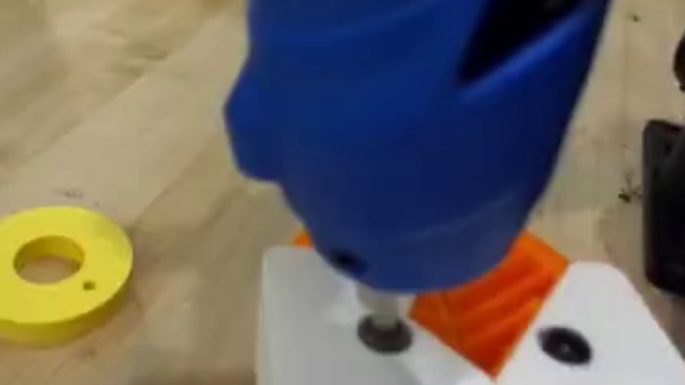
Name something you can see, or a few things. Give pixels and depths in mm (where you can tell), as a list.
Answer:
- screwdriver [410, 40]: 93 mm
- white holder [448, 384]

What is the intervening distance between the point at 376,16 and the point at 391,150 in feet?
0.065

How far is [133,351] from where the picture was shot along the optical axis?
336 mm

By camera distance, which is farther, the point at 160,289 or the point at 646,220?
the point at 646,220

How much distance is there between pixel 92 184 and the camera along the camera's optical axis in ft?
1.407

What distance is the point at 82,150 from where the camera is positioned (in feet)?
1.496

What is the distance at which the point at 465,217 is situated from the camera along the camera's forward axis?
0.371 ft

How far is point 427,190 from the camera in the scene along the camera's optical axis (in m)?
0.107

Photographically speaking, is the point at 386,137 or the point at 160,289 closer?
the point at 386,137

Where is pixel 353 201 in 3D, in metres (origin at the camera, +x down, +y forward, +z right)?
(0.001, 0.112, 0.002)

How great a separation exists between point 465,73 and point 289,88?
1.02 inches

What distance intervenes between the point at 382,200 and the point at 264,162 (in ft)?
0.073

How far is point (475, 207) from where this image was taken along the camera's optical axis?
0.367 ft

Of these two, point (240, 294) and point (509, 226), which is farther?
point (240, 294)

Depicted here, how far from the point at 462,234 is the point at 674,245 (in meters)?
0.381

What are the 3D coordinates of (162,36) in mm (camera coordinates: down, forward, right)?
(-141, 605, -163)

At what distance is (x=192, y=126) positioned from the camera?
0.498 m

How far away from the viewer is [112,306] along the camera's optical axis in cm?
34.8
